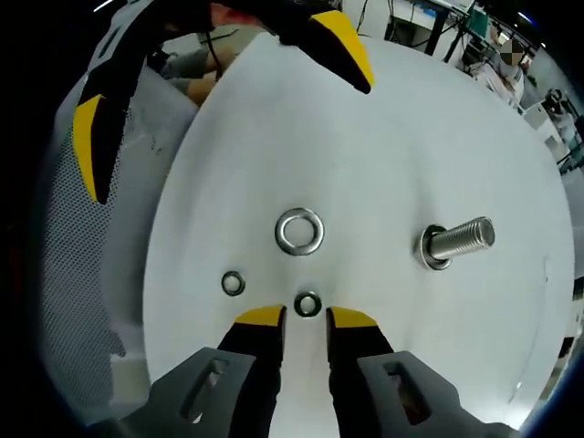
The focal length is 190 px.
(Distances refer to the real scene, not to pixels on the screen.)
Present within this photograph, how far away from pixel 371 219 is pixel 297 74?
0.204 metres

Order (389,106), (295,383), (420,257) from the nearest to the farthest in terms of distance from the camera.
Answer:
1. (295,383)
2. (420,257)
3. (389,106)

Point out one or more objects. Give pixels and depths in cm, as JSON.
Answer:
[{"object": "small washer", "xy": [308, 303], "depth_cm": 12.5}, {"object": "seated washer", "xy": [424, 249], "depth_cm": 11.8}]

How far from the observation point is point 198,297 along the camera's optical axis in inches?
5.08

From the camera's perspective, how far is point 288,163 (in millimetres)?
155

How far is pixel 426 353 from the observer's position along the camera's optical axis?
0.347 ft

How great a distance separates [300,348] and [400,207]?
13.1cm

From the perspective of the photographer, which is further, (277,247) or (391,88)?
(391,88)

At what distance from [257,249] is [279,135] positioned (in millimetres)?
104

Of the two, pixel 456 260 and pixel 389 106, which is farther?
pixel 389 106

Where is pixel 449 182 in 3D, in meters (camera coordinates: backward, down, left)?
(-0.144, -0.041, -0.148)

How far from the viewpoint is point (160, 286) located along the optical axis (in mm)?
132

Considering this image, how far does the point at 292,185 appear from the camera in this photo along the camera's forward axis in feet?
0.490

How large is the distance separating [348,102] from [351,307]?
0.196 metres

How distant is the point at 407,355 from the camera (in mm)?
50

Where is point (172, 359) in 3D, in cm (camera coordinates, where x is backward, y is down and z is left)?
(-11.3, 12.3, 11.4)

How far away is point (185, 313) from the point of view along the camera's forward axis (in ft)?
0.412

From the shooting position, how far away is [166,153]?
0.547ft
